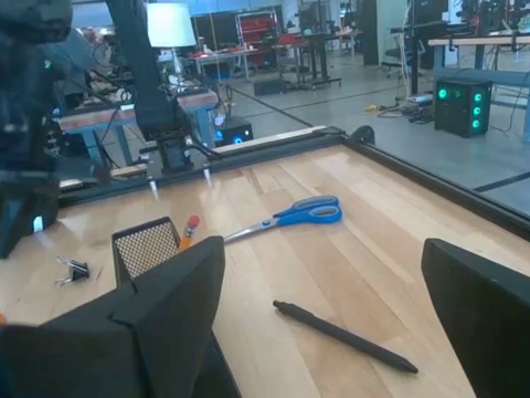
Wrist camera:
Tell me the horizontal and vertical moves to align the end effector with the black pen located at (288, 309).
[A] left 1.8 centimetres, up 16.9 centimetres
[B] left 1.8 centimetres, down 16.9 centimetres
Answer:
B
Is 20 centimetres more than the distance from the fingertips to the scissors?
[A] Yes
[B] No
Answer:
B
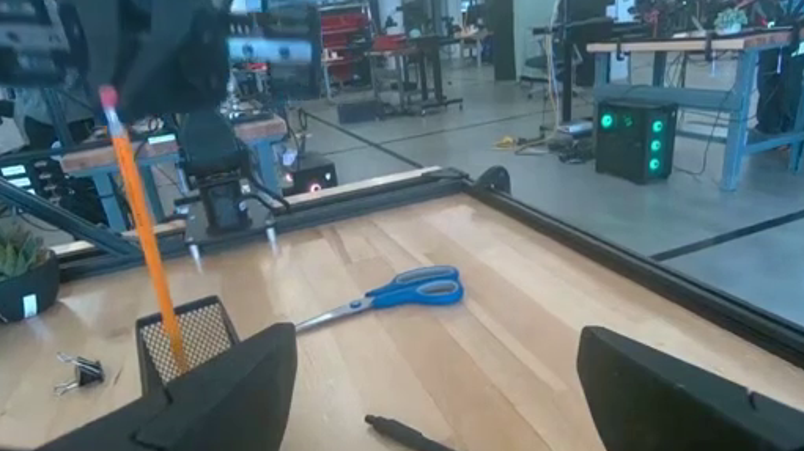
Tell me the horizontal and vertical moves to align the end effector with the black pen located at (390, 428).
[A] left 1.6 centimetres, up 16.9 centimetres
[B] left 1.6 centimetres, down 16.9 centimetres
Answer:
B
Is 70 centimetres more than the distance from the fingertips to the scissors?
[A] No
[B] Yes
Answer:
B
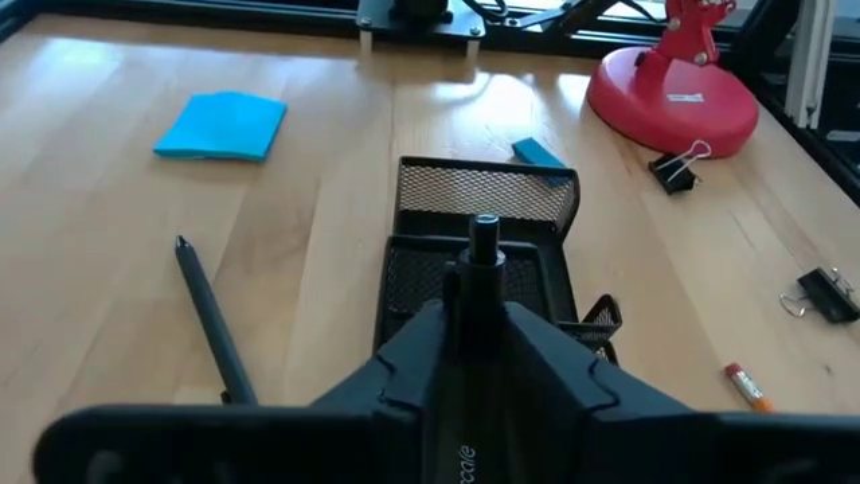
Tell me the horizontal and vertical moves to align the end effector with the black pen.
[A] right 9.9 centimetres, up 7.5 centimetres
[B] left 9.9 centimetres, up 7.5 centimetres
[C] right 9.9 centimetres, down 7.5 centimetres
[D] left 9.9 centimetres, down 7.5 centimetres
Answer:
D
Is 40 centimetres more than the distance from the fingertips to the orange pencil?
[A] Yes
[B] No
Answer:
A
